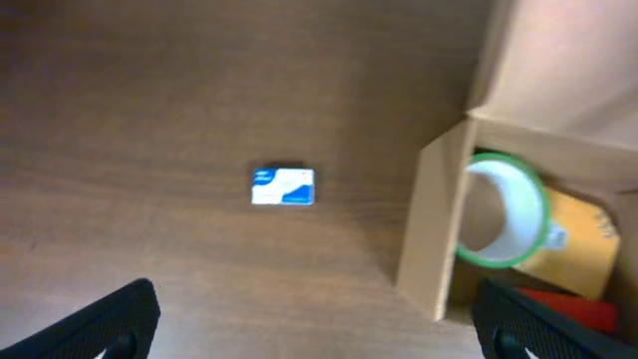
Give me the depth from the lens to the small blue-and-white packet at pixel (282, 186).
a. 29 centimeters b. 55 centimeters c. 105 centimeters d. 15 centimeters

a.

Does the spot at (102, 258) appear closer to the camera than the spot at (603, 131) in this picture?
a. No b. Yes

a.

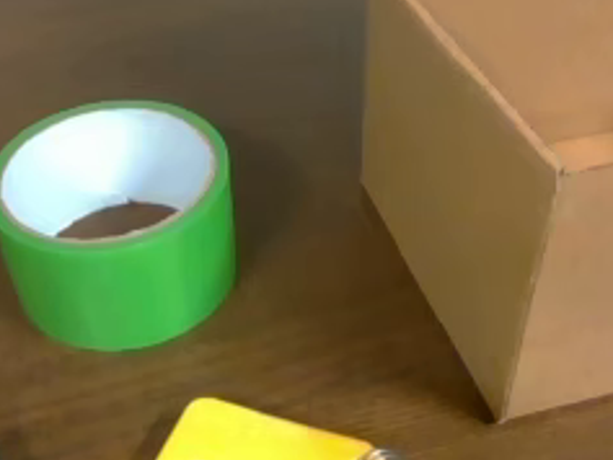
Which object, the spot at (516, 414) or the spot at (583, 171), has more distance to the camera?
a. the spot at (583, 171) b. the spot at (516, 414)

b.

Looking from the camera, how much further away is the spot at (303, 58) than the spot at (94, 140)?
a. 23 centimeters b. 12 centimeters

b.

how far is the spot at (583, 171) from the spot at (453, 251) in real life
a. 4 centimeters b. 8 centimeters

b.

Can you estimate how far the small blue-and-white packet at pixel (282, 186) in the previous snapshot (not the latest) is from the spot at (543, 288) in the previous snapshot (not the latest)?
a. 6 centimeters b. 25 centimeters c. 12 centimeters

b.

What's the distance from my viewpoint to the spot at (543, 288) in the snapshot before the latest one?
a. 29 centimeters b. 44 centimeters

a.

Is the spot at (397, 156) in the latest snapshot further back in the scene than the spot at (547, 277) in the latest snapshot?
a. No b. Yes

b.

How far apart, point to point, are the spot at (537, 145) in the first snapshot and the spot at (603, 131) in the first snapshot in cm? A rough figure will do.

4 centimeters

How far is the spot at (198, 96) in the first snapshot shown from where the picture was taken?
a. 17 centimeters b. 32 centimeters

b.

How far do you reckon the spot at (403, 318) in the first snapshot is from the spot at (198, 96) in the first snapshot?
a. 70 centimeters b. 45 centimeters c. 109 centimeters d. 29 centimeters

d.

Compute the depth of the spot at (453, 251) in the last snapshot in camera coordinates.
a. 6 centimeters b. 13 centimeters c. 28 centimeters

c.

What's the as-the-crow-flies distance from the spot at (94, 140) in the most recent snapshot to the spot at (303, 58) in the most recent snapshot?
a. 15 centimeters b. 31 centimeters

a.

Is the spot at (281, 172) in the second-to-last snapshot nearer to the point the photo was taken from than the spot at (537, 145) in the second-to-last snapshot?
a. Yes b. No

b.

